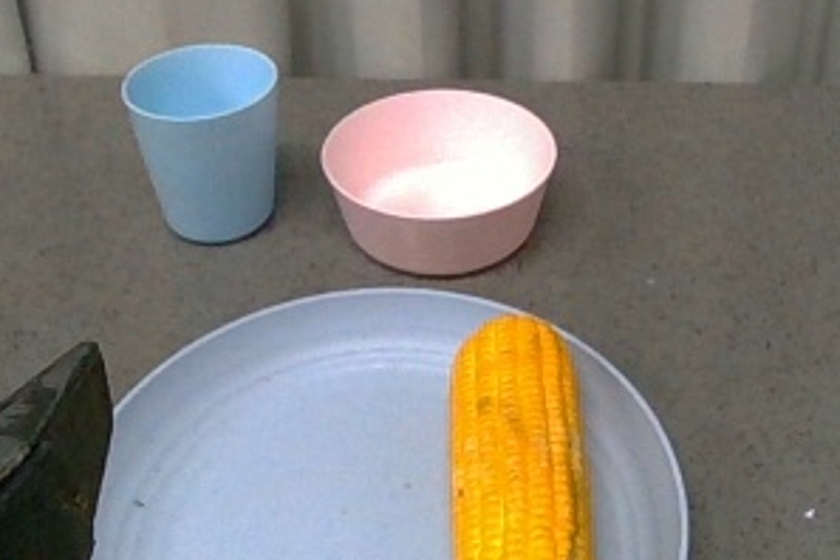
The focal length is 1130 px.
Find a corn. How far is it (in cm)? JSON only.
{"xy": [521, 499], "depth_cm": 37.6}
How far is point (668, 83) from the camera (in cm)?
73.3
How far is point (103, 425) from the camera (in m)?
0.098
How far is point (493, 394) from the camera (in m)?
0.418
